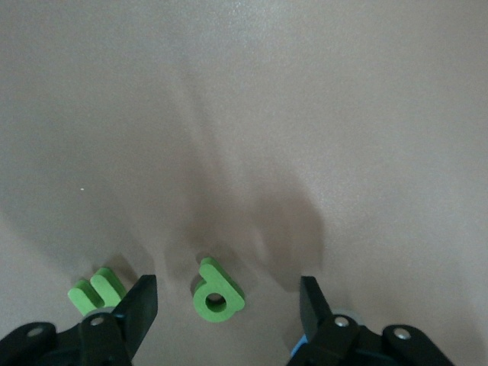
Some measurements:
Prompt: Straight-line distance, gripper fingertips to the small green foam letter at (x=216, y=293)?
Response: 0.7 cm

